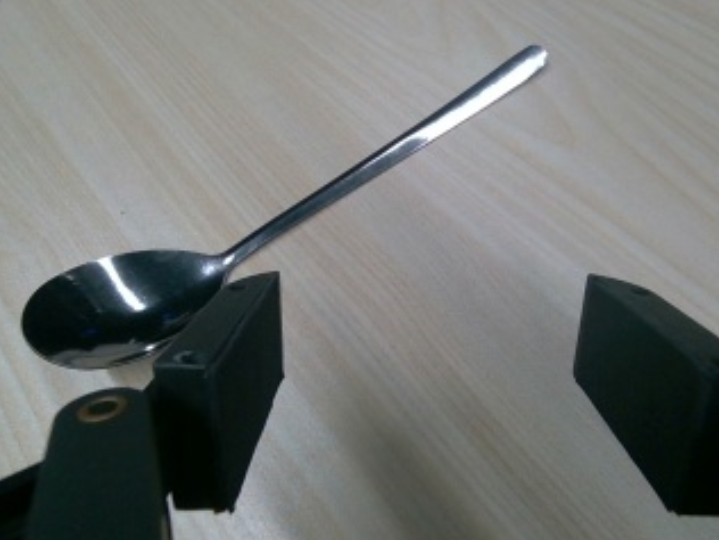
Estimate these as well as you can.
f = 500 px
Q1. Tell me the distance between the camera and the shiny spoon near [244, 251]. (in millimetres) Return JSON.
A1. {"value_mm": 155}

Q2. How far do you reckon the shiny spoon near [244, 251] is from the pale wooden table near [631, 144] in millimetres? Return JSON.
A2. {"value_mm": 131}

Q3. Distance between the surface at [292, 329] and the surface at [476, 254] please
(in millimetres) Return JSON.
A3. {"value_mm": 59}

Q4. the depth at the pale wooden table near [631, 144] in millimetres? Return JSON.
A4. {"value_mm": 160}

